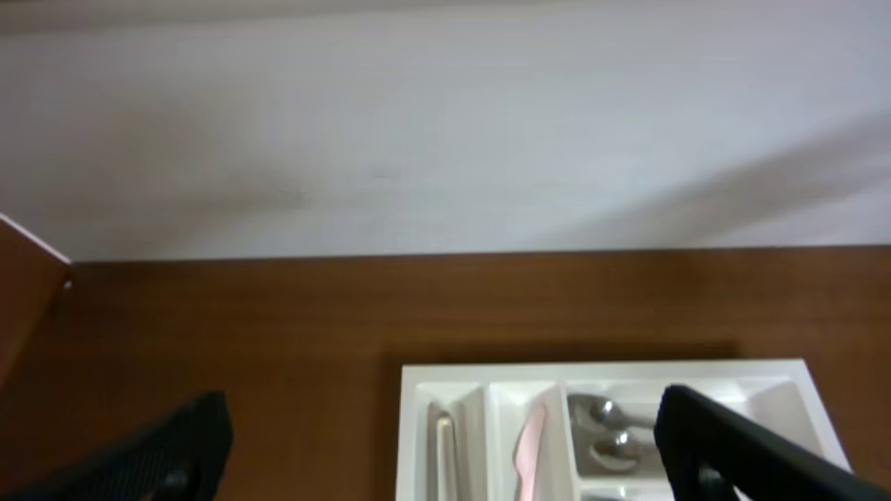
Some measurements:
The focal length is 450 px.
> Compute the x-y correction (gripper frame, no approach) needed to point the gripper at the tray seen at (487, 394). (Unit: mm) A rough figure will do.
right by 45 mm and down by 283 mm
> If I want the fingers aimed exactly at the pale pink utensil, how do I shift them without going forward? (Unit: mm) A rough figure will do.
right by 94 mm and down by 332 mm
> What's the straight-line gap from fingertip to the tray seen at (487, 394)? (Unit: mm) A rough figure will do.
415 mm
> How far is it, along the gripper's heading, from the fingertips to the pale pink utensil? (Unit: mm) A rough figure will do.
288 mm
